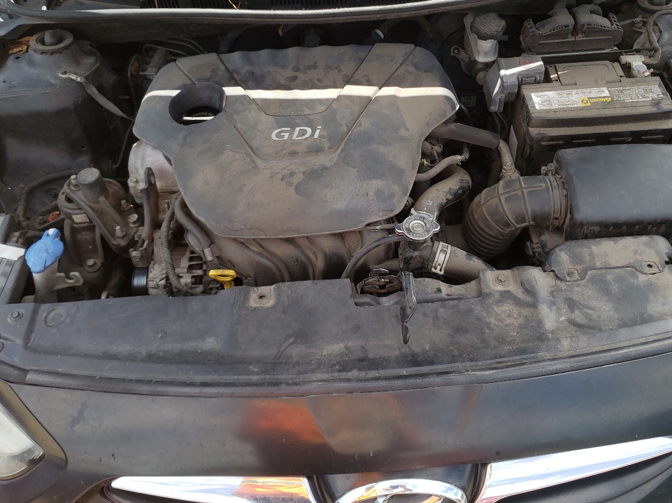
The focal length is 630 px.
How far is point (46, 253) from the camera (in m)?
0.954
